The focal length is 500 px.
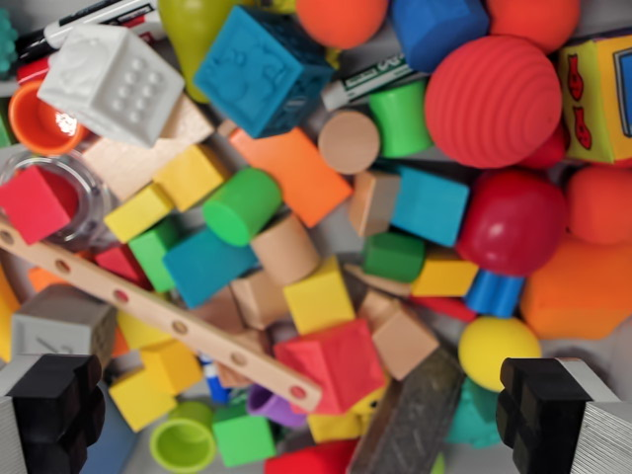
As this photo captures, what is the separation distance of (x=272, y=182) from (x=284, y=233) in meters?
0.039

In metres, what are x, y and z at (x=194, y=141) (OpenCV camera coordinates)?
(-0.093, -0.070, 0.363)

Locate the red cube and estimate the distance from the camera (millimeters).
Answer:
(332, 363), 358 millimeters

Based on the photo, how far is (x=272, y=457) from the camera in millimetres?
439

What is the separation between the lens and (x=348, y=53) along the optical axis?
1.203 ft

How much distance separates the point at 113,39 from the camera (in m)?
0.303

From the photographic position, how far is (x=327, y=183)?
37.5 cm

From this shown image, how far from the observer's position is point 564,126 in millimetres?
365

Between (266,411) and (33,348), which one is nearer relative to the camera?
(33,348)

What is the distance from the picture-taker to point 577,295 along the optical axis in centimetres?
38.0

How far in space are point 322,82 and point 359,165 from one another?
61 millimetres

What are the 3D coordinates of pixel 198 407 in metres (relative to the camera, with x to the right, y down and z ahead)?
(-0.109, 0.149, 0.444)

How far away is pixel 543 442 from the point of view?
96mm

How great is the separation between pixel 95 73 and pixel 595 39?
0.311 metres

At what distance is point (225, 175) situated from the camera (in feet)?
1.236

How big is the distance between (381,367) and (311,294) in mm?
83
